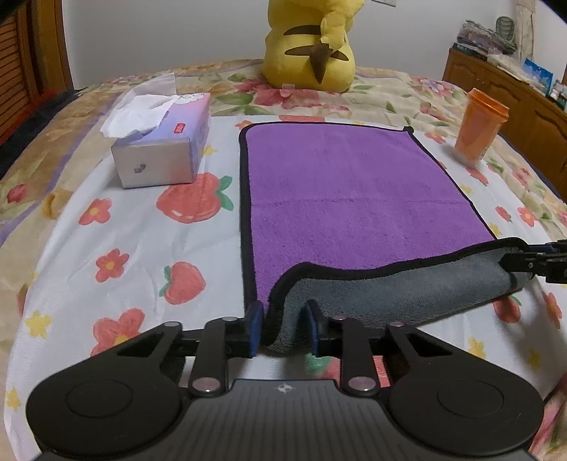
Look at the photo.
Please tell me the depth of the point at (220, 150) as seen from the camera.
31.7 cm
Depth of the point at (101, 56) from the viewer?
99.3 cm
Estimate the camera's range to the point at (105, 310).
16.3 cm
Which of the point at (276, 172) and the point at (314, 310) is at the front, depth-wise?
the point at (314, 310)
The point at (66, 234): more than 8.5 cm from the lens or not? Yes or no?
yes
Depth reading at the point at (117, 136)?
20.7 cm
